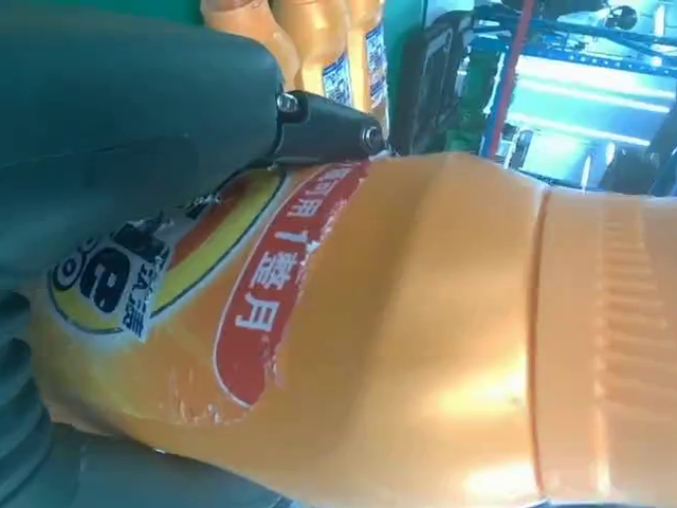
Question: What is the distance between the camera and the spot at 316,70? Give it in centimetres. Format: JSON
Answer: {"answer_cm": 42.3}

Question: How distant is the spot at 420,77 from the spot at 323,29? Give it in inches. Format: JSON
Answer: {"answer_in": 18.6}

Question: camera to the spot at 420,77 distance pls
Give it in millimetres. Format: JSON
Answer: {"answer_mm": 836}

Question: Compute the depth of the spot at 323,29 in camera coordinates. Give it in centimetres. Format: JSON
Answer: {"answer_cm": 41.2}

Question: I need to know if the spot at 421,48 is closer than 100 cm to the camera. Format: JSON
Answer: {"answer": true}

